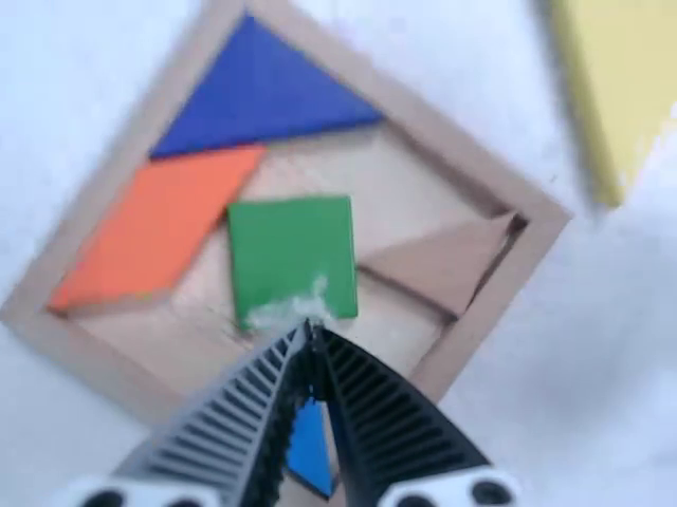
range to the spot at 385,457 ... 8.4 cm
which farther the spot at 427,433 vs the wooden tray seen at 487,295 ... the wooden tray seen at 487,295
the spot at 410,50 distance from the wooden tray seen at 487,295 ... 7.7 cm
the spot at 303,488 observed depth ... 14.8 cm
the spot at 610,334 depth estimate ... 14.8 cm
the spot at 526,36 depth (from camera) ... 14.1 cm
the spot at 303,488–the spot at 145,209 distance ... 9.8 cm
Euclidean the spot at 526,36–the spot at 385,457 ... 12.5 cm
